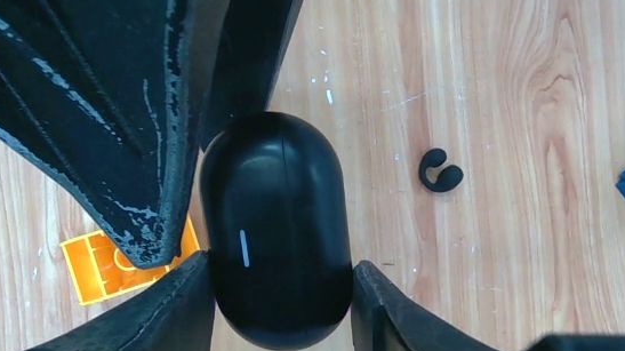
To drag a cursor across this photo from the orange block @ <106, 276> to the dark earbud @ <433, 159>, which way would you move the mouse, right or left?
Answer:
Right.
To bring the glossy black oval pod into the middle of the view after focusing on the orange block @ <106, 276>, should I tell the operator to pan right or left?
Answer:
Right.
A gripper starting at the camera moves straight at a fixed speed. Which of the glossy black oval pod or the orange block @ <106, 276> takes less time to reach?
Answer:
The glossy black oval pod.
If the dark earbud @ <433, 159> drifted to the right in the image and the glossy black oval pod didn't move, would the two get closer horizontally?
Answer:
No.
